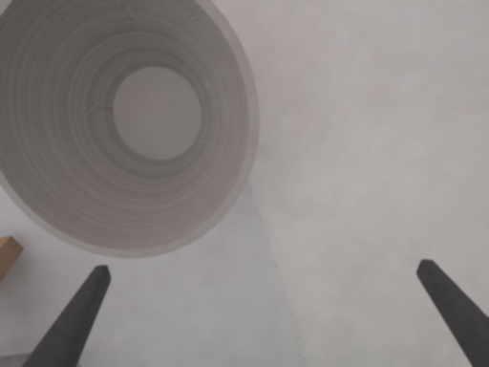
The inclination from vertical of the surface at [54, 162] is 31 deg.
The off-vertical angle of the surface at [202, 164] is 33 deg.
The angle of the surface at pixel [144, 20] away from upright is 32 deg.
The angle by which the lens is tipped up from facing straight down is 16 deg.
